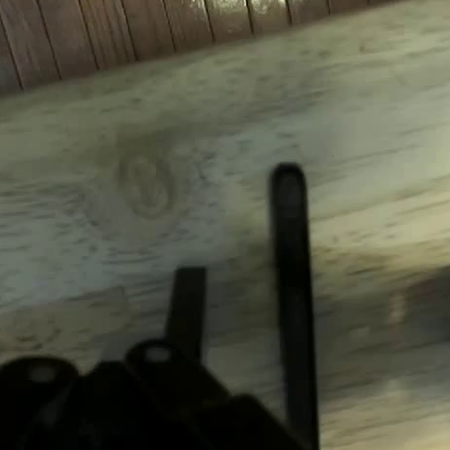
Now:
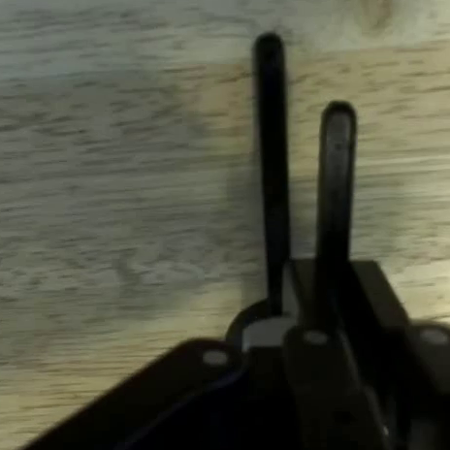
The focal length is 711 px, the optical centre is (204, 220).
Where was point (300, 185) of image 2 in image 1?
out of view
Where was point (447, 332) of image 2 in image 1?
on the gripper
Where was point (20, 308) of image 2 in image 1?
out of view
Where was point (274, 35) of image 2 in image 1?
out of view
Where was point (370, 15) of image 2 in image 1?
out of view
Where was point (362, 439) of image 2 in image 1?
on the gripper
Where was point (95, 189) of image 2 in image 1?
out of view
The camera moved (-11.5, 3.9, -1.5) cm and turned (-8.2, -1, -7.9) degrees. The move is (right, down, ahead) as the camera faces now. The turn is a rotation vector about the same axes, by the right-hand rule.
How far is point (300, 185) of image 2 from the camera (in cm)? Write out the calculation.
In image 1: out of view, so can't triangulate
Depth by eye ≈ 20.0 cm
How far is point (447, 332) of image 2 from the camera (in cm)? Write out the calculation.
In image 1: it moves with the camera, so can't triangulate
Depth by eye ≈ 12.9 cm
